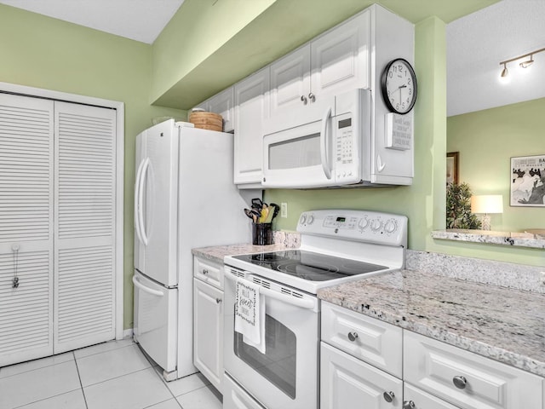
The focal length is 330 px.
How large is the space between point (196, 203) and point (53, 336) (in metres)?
1.63

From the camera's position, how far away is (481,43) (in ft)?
7.78

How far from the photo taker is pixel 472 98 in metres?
3.79

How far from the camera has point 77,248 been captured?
8.79 feet

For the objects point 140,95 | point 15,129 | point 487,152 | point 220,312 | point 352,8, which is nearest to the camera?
point 352,8

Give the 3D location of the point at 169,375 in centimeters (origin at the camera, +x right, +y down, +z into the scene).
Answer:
(-69, 114, 218)

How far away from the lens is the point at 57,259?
8.51 feet

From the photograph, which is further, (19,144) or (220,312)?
(19,144)

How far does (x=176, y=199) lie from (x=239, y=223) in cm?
53

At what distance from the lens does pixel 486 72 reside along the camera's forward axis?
2943mm

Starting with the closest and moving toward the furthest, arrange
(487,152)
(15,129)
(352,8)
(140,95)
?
(352,8), (15,129), (140,95), (487,152)

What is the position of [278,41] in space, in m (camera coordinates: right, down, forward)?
(0.04, -0.92, 1.83)

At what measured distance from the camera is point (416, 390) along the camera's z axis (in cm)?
92

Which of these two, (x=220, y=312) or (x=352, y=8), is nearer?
(x=352, y=8)

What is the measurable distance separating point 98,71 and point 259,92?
1.55 metres

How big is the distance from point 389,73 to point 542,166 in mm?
3463

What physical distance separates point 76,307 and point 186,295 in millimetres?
1130

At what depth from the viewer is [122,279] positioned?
2867mm

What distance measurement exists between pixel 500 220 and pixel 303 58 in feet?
12.2

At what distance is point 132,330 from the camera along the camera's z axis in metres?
2.93

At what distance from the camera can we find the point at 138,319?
105 inches

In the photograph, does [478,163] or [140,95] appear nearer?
[140,95]

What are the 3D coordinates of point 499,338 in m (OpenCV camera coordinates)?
(0.56, 0.33, 0.81)
